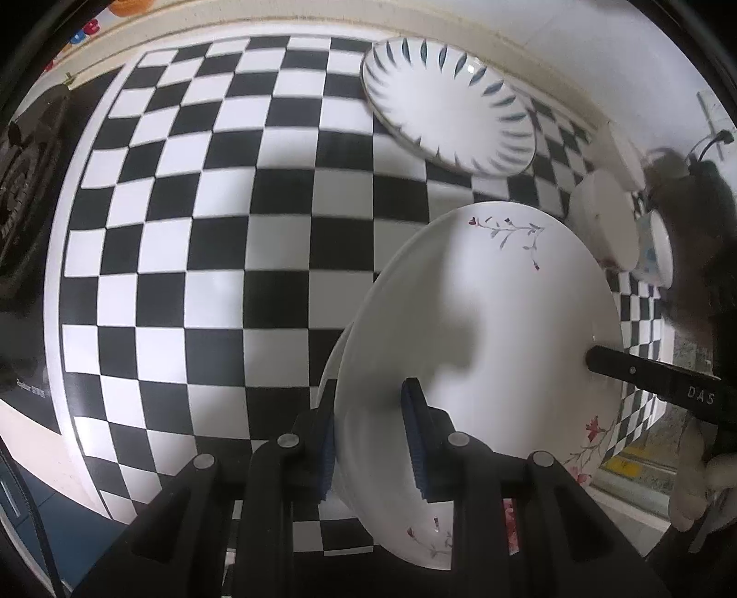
Is the surface at (414, 152) more than 30cm from where the picture was taken?
Options: Yes | No
No
Tell me the distance between the camera and the surface at (599, 345).
Options: 51.6cm | 17.3cm | 89.1cm | 29.9cm
17.3cm
What's nearer the camera in this picture, the surface at (605, 242) or the surface at (565, 417)?
Options: the surface at (565, 417) | the surface at (605, 242)
the surface at (565, 417)
Along the viewing direction, how far away is the surface at (359, 533)?
Options: 19.7cm | 42.9cm
19.7cm
